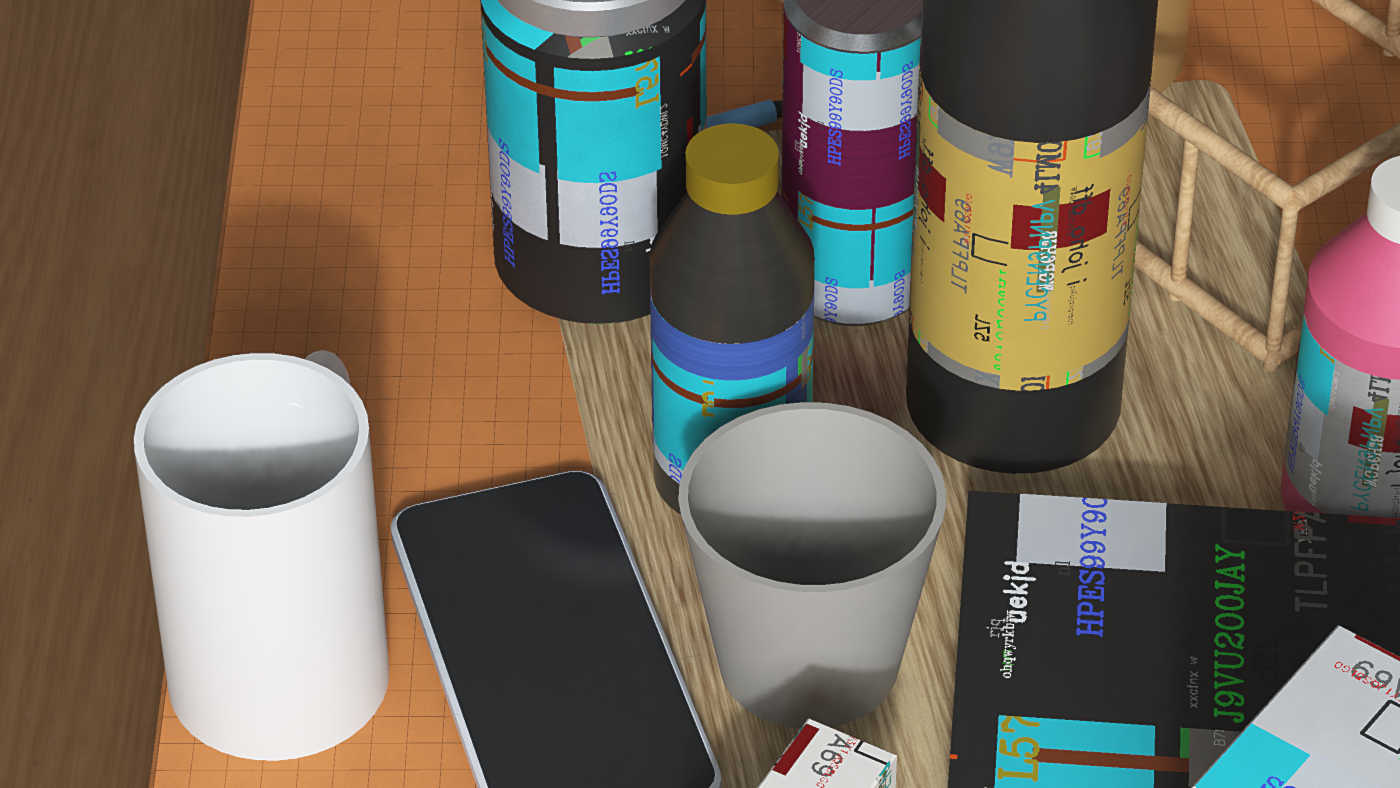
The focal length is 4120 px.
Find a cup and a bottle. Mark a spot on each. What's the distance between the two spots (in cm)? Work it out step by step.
Cup: pixel (811, 529), depth ≈ 136.6 cm
Bottle: pixel (726, 299), depth ≈ 133.8 cm
Gap across the image ≈ 8.1 cm
Depth gap = 136.6 - 133.8 = 2.8 cm
Total distance = √(gap across the image² + depth gap²) = √(8.1² + 2.8²) = 8.6 cm
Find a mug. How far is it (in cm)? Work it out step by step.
Location: (265, 576)
Opposite edges: (243, 354), (283, 759)
Apparent size = √((283 - 243)² + (759 - 354)²) = 407 px
Physical size ≈ 13.3 cm
Distance from the camera = focal length · physical size / apparent size = 4120 · 13.3 / 407 = 134.6 cm
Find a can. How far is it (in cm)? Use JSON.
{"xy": [852, 149], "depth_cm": 141.9}
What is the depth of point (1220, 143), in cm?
142.7
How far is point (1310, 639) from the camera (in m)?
1.329
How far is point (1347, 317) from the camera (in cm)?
133.5
